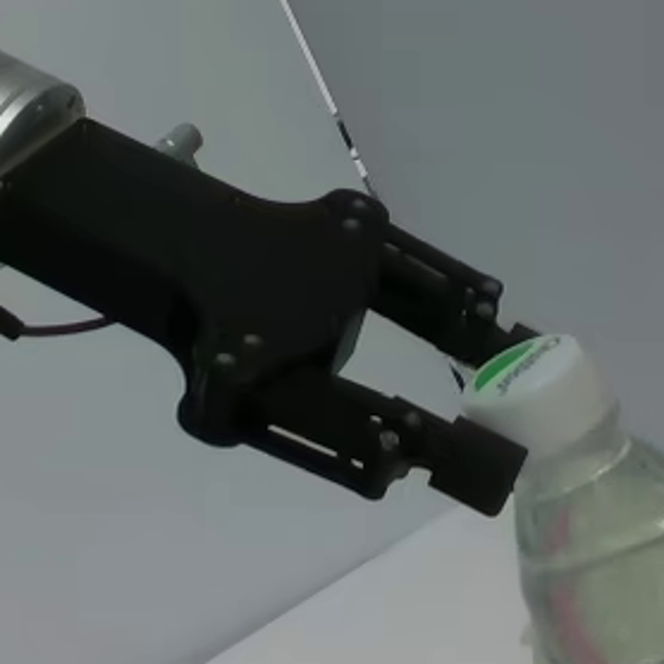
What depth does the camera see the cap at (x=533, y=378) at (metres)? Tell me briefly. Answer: The cap at (x=533, y=378) sits 0.374 m from the camera.
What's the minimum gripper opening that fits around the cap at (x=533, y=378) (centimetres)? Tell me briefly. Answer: Width-wise, the cap at (x=533, y=378) comes in at 3.1 cm.
